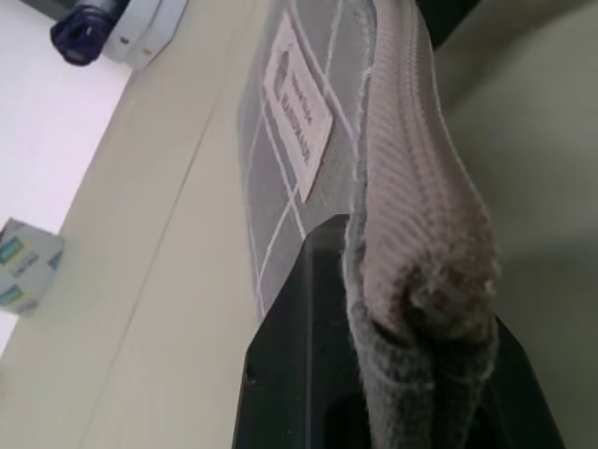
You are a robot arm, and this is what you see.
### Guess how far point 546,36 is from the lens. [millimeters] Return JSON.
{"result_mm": 127}

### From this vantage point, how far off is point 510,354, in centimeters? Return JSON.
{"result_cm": 6.9}

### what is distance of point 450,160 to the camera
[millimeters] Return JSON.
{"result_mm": 61}

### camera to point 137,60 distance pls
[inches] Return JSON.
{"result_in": 23.5}

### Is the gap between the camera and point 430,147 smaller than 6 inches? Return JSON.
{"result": true}

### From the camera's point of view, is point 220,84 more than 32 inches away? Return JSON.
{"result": false}

